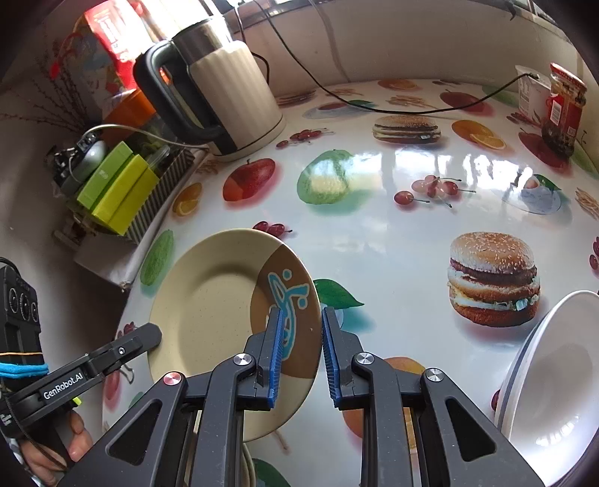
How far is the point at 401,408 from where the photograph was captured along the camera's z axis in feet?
0.165

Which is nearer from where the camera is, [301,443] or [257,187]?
[301,443]

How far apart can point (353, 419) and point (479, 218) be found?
0.646 ft

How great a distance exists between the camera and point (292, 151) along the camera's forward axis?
0.299 meters

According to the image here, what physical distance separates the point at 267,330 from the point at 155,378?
0.119 metres

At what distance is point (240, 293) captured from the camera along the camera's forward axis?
0.151m

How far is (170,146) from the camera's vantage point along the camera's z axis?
16.37 inches

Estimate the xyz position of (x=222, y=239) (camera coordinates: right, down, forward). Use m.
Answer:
(-0.056, -0.011, 0.162)

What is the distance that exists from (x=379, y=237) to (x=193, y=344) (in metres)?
0.173

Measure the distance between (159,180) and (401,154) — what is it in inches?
16.17

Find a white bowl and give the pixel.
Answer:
[555,378]

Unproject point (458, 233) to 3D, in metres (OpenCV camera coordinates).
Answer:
(0.136, -0.018, 0.163)

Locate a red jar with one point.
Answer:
(565,101)

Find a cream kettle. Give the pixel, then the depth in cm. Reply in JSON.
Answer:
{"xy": [224, 93], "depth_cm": 25.0}

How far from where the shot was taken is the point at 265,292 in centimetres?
14.2

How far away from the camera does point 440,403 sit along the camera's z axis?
1.93 inches

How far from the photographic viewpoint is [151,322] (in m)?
0.156

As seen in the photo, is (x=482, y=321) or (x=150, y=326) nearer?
(x=482, y=321)

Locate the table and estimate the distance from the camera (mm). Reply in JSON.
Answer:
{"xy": [374, 232], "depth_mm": 194}

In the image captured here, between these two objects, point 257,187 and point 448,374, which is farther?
point 257,187

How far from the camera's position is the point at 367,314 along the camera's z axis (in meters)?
0.163
